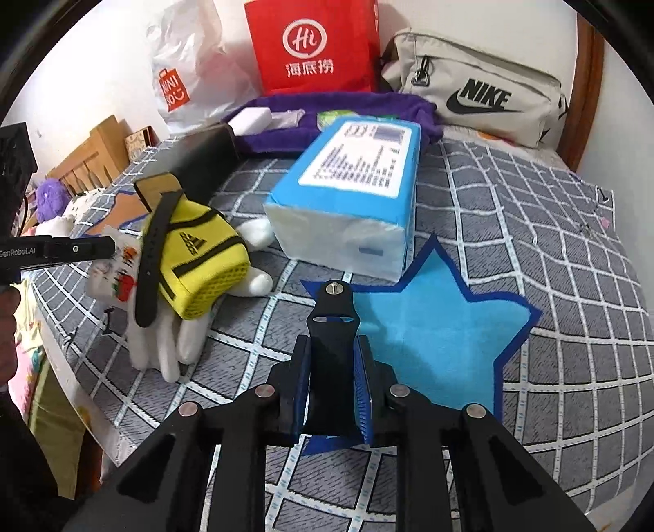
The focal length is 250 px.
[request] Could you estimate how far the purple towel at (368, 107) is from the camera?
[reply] Roughly 14.5 inches
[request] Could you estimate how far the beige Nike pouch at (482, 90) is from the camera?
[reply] Roughly 10.8 inches
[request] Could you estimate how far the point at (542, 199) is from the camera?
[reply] Roughly 8.6 inches
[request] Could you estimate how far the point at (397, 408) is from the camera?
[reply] Roughly 2.7 inches
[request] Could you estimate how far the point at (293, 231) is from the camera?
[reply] Roughly 6.3 inches
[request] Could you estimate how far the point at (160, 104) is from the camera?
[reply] Roughly 14.7 inches
